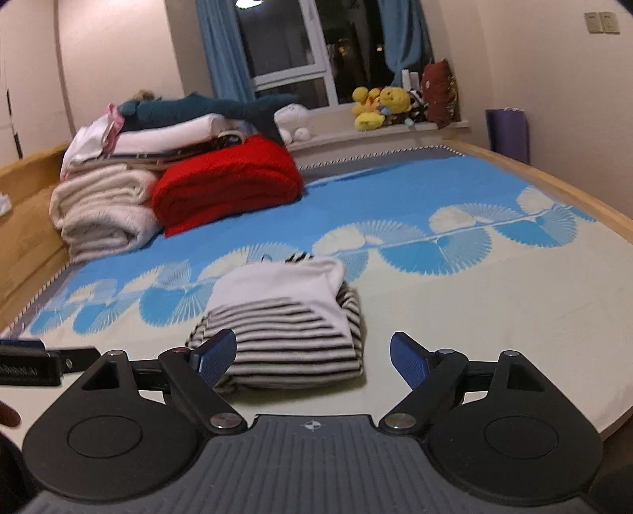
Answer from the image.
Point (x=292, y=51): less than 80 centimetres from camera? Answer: Nope.
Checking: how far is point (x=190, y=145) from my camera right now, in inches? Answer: 39.5 inches.
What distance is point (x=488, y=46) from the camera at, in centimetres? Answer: 103.2 centimetres.
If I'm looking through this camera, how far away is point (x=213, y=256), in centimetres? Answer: 81.1 centimetres.
